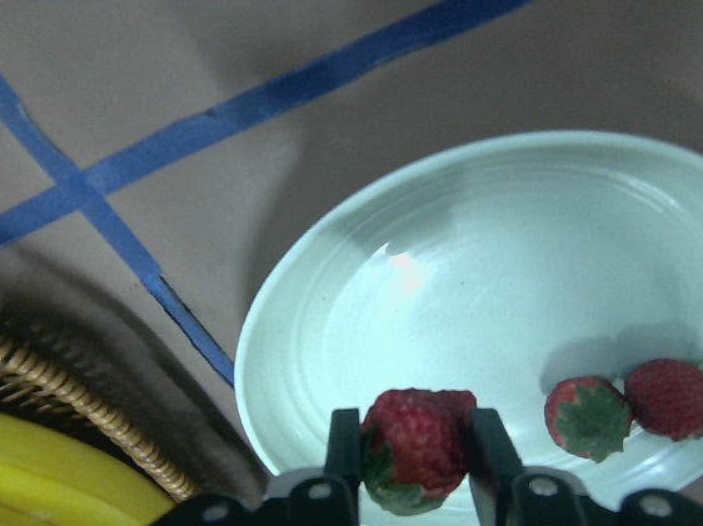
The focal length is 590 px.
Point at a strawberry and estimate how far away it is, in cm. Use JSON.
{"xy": [413, 430], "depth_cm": 14.2}
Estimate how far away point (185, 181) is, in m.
0.180
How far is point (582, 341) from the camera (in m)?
0.220
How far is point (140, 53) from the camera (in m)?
0.158
